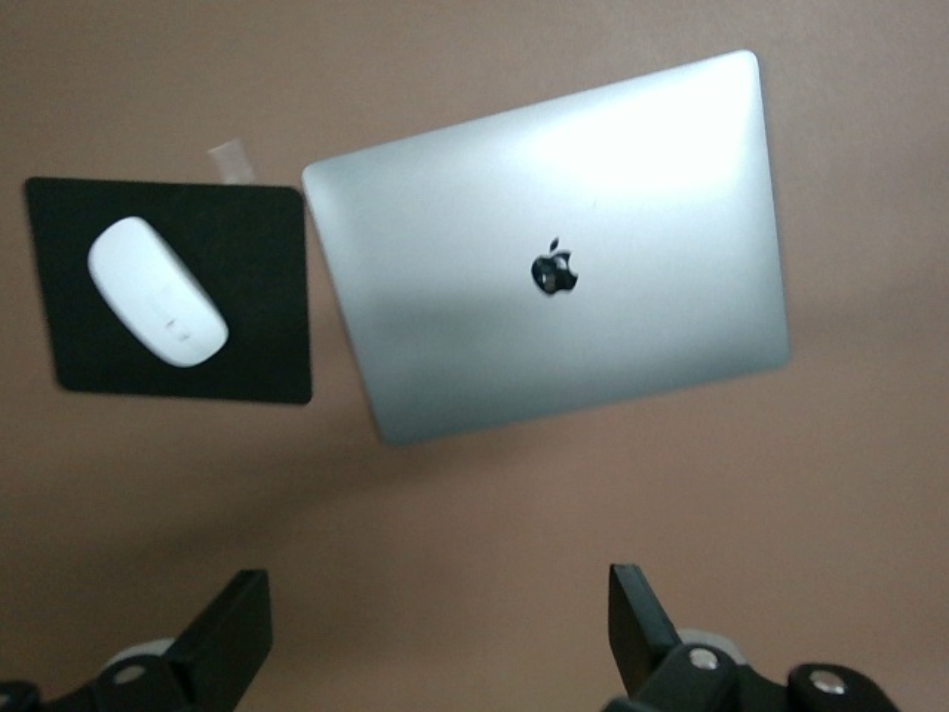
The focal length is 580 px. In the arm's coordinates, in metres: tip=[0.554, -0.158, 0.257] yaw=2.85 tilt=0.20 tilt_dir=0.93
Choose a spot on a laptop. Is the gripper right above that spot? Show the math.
Laptop: pixel (568, 252)
Where the gripper would land: (489, 349)
Offset right in the picture: about 0.055 m
Offset up in the picture: about 0.068 m
Picture right, in the arm's axes = (cos(yaw), sin(yaw)) = (cos(2.85), sin(2.85)) = (-0.958, 0.287)
Picture up, in the arm's axes = (-sin(yaw), cos(yaw)) = (-0.287, -0.958)
Move = offset right * picture right + offset up * picture up = 0.055 * (-0.958, 0.287) + 0.068 * (-0.287, -0.958) = (-0.072, -0.049) m
Goal = tip + move = (0.554, -0.158) + (-0.072, -0.049) = (0.482, -0.207) m
Length of the move = sqrt((-0.072)^2 + (-0.049)^2) = 0.087 m
Lined up (within 0.02 m)? 0.087 >= 0.02, so no
